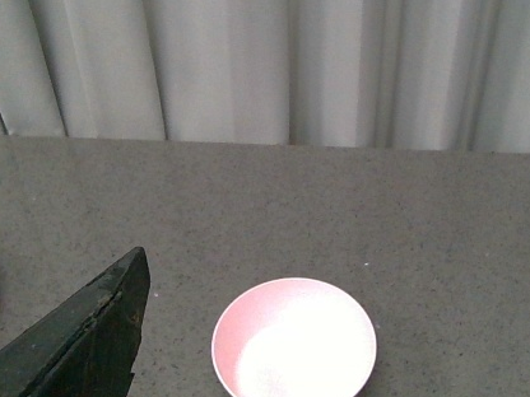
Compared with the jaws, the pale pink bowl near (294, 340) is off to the left.
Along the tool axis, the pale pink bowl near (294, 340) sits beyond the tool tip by 21.7cm.
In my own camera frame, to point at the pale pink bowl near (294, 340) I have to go down.
